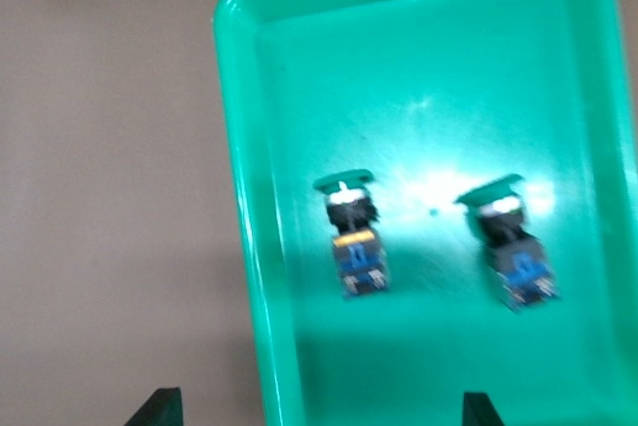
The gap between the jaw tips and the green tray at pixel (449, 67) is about 24.1 cm.
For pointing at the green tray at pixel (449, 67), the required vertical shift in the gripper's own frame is up.
